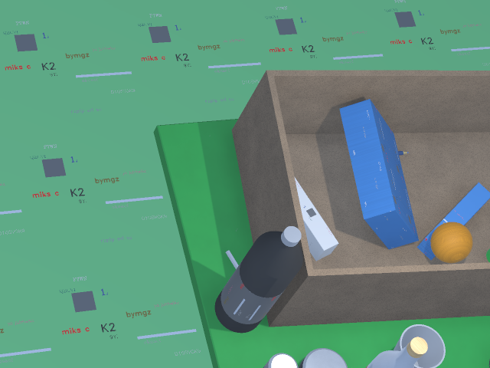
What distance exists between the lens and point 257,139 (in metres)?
3.05

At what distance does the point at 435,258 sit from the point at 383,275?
0.32 m

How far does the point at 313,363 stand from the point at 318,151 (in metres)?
0.45

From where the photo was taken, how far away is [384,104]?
3.17m

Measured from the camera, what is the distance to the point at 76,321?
12.491 ft

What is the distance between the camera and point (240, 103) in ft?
13.81

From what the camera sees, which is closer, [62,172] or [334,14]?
[62,172]

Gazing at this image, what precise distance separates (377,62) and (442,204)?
1202 mm

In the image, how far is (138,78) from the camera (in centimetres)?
415.6

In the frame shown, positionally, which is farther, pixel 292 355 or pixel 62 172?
pixel 62 172

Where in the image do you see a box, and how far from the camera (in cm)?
(378,175), 303.4 cm

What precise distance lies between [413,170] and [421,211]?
87mm

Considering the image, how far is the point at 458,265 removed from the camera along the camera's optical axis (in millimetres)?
2926

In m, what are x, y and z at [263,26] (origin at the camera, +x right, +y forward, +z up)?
(0.048, 4.339, 0.403)

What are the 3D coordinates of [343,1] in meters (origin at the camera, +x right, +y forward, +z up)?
(0.259, 4.451, 0.478)

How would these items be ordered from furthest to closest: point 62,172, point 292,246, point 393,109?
point 62,172
point 393,109
point 292,246

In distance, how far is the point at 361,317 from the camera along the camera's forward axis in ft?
10.02

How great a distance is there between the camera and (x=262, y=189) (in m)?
3.03
